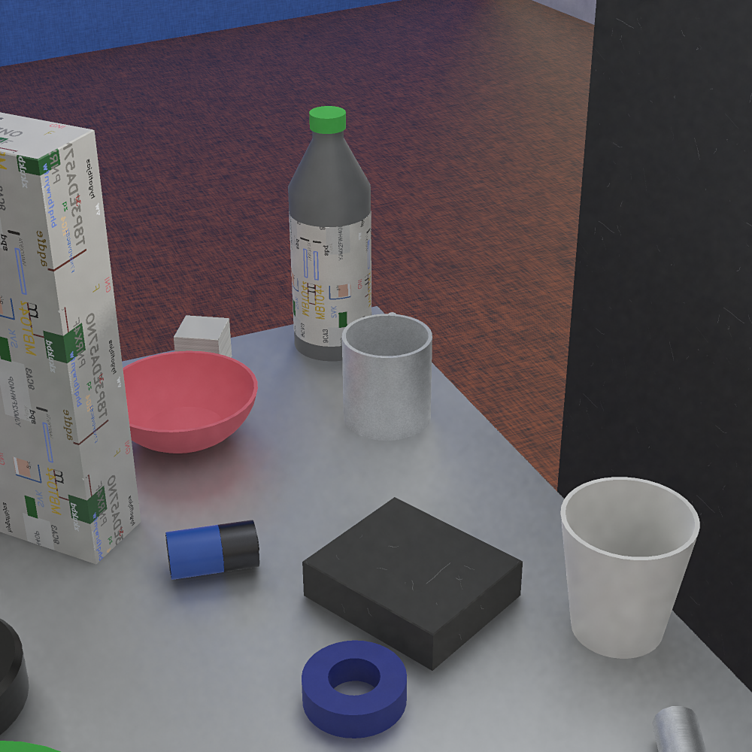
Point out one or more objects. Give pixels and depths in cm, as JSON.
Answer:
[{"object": "battery", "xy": [212, 549], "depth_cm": 90.5}, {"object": "mug", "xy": [386, 381], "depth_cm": 103.8}]

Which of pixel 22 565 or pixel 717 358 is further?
pixel 717 358

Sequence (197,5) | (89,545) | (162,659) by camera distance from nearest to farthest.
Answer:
(162,659) → (89,545) → (197,5)

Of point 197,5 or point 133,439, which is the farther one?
point 197,5

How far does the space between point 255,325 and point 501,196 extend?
785 millimetres

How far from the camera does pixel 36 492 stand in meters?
0.925

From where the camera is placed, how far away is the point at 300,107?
351.0cm

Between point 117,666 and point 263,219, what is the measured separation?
6.957ft

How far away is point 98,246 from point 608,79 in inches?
22.67

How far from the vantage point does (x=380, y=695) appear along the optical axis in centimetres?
79.7

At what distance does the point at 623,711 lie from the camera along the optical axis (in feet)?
2.662

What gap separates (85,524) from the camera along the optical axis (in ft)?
3.010

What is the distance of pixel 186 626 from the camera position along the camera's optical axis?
879mm

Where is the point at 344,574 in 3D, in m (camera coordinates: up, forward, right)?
(-0.131, 0.875, -0.021)

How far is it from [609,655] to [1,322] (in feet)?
1.458

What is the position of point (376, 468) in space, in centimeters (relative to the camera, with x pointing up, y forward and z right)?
(-7.1, 103.4, 0.0)

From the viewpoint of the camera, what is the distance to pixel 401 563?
0.885m

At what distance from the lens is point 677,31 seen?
111.9 cm
